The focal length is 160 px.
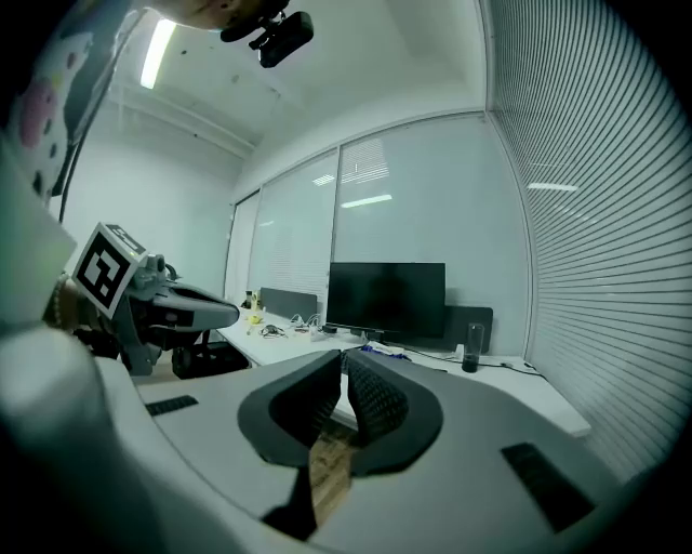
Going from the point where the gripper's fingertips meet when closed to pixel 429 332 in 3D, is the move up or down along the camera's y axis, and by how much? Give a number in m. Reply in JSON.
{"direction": "down", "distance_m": 0.234}

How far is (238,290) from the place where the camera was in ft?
6.980

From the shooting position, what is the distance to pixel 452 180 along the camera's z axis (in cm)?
82.6

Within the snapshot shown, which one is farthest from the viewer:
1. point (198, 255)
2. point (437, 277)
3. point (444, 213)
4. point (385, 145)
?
point (198, 255)

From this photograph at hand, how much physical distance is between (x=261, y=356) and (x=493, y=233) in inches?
52.00

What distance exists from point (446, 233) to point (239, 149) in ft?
13.154

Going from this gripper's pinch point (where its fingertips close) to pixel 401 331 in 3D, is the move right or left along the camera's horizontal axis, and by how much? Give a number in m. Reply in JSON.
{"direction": "right", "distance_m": 0.273}

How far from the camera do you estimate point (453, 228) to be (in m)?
0.816

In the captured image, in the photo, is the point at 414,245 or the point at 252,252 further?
the point at 252,252

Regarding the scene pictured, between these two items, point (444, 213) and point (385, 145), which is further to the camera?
point (385, 145)

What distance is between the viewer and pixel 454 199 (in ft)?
2.684

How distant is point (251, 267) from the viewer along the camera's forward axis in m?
1.927

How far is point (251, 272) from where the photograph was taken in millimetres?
1914

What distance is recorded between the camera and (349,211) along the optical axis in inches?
47.47

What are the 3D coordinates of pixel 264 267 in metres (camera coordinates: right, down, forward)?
(-0.945, -0.053, 1.749)

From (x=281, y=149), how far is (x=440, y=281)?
2.620 metres

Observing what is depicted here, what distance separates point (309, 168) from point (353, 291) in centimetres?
144.9

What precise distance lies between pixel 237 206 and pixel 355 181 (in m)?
2.609

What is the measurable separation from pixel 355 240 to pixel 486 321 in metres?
0.931

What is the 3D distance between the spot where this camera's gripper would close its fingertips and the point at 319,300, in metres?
1.191

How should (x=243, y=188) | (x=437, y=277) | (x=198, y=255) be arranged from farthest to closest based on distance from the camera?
(x=243, y=188) → (x=198, y=255) → (x=437, y=277)

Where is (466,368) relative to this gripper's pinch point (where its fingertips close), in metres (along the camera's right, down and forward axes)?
(0.488, 0.335, 0.411)

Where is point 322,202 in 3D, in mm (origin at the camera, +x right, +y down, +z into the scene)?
(-216, -613, 1370)

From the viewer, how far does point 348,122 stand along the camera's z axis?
1.339m

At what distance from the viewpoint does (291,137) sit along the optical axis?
188.5 cm

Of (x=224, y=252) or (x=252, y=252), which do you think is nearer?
(x=252, y=252)

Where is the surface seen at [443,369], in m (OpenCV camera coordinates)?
(0.400, 0.403, 0.563)
